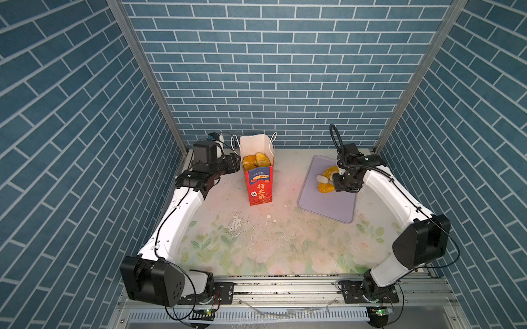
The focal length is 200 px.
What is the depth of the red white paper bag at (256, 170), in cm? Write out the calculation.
Physical span: about 33.1 cm
Opposite edges: (253, 135), (259, 204)
Span in pixels = sqrt((259 - 253)^2 + (204 - 135)^2) = 69 px
Depth = focal length * physical span / span in pixels = 200 * 33.1 / 69 = 95.9 cm
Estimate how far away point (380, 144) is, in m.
1.25
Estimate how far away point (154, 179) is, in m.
0.96
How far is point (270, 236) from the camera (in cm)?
89.8
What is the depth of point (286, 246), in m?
0.87
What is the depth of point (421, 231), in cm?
43.5
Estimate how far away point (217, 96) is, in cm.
102.0
